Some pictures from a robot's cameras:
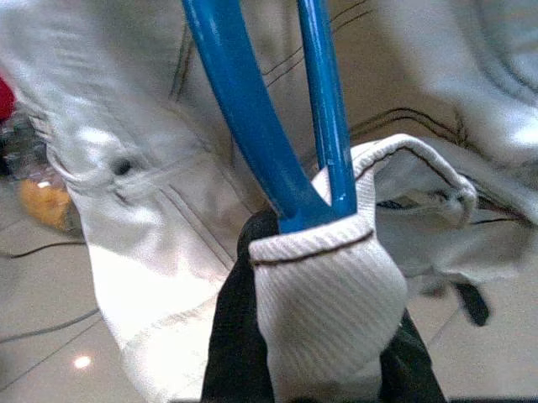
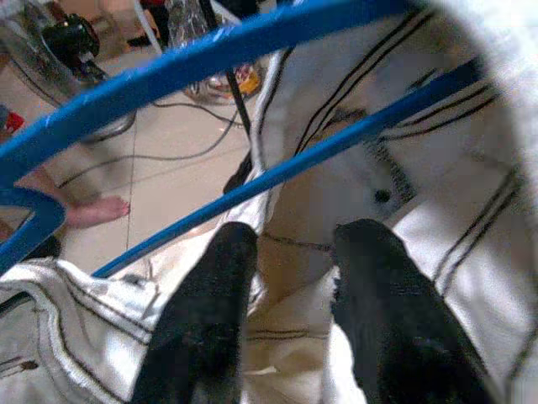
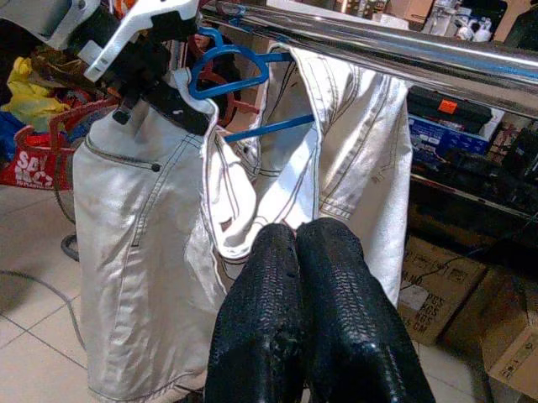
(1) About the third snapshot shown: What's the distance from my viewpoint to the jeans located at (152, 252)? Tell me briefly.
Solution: 0.450 metres, roughly.
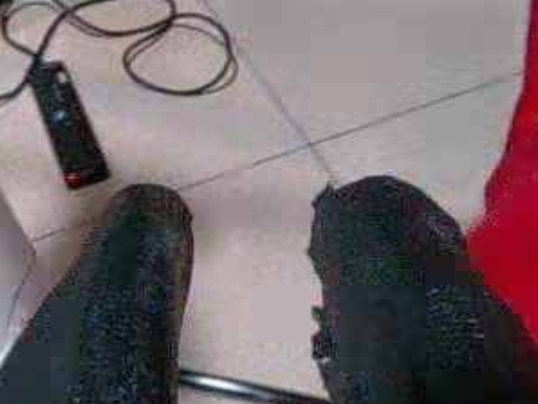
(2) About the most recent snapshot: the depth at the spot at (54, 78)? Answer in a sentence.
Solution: It's 1.025 metres away.
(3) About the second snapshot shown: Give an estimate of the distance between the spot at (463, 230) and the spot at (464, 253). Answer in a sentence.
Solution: That's roughly 0.008 metres.
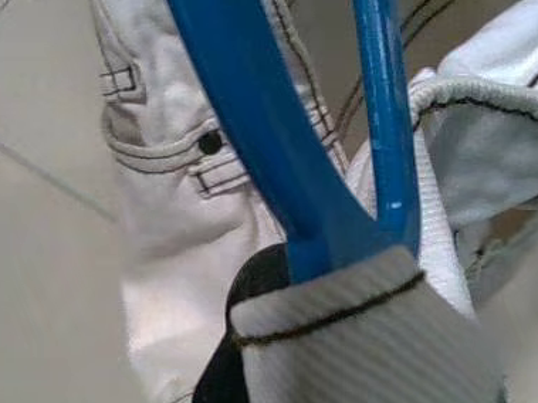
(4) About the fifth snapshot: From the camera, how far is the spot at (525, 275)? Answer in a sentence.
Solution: The depth is 0.642 metres.
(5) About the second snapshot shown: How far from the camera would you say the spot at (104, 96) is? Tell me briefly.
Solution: About 0.071 metres.
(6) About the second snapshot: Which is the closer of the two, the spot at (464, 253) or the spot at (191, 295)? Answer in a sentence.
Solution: The spot at (191, 295) is closer to the camera.
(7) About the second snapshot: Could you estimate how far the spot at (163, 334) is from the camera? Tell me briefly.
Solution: About 0.060 metres.
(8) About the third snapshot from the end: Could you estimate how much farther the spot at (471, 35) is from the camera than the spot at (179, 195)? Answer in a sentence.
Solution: The gap is 0.872 metres.
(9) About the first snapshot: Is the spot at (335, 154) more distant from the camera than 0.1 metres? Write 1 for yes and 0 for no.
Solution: 0
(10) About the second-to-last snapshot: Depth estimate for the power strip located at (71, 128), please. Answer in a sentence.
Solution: I'd estimate 0.975 metres.
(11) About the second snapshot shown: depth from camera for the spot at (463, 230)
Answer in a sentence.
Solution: The camera is 0.111 metres from the spot at (463, 230).
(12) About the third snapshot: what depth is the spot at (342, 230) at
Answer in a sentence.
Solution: The depth is 0.085 metres.
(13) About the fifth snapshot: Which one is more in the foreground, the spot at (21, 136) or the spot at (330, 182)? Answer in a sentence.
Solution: The spot at (330, 182) is closer.
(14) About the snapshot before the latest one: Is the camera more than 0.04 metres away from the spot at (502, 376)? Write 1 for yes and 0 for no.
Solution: 1
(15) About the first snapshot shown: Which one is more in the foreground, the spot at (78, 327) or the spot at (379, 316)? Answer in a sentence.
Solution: The spot at (379, 316) is closest.
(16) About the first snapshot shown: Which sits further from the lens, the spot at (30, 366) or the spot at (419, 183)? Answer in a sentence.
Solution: The spot at (30, 366) is farther.
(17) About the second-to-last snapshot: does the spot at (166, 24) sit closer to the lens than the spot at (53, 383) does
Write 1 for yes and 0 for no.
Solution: 0
